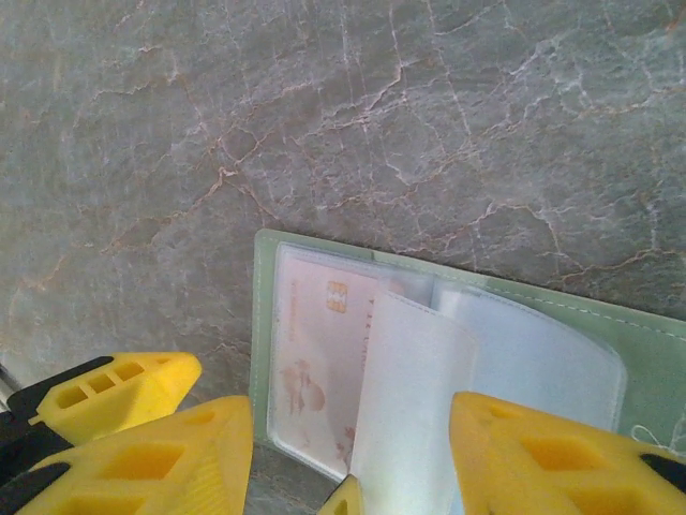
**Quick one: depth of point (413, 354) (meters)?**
0.143 meters.

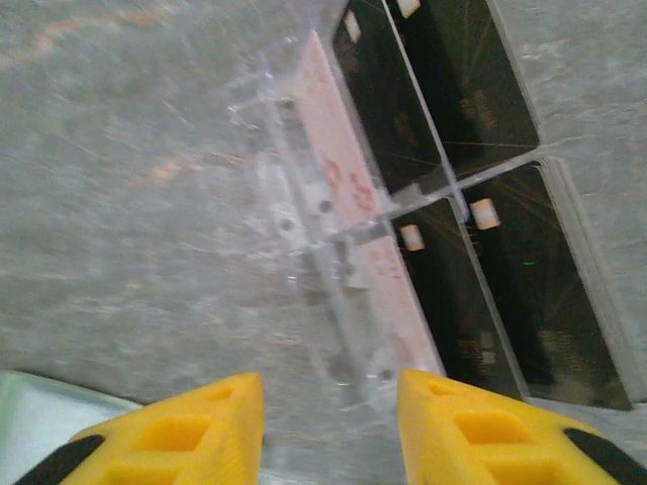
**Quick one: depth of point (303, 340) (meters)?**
0.239 meters.

